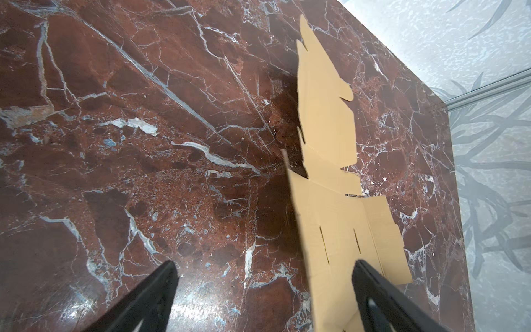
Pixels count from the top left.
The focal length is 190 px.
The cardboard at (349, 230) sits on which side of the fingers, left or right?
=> With respect to the fingers, the cardboard is located on the right.
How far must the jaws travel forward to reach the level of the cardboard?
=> For the fingertips to be even with the cardboard, the arm must advance 177 millimeters.
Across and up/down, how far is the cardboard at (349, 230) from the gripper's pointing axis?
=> To line the gripper up with the cardboard at (349, 230) in its own frame, it should move 147 millimeters to the right and 151 millimeters down.
